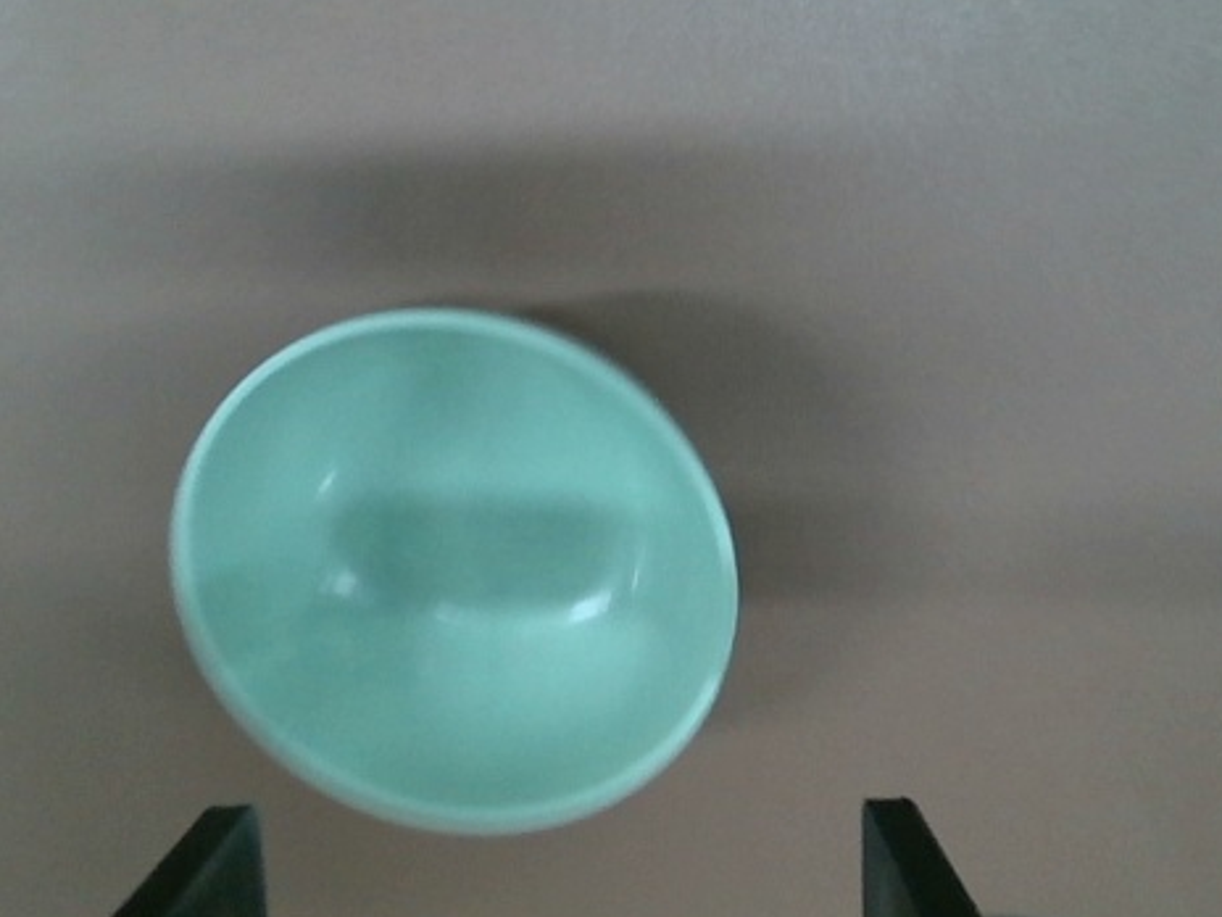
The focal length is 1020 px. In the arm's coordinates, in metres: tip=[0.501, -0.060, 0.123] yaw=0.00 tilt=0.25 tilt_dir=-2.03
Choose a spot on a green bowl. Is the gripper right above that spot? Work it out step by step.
Green bowl: pixel (454, 573)
Going straight down, the gripper lands at: (637, 517)
Offset right in the picture ≈ -0.053 m
Offset up in the picture ≈ -0.021 m
Picture right, in the arm's axes = (cos(yaw), sin(yaw)) = (cos(0.00), sin(0.00)) = (1.000, 0.000)
Picture up, in the arm's axes = (-sin(yaw), cos(yaw)) = (0.000, 1.000)
Move = offset right × picture right + offset up × picture up = -0.053 × (1.000, 0.000) + (-0.021) × (0.000, 1.000) = (-0.053, -0.021) m
New position = tip + move = (0.501, -0.060) + (-0.053, -0.021) = (0.448, -0.081) m
Distance to move = √((-0.053)² + (-0.021)²) = 0.057 m
Lined up (within 0.02 m)? 0.057 ≥ 0.02, so no
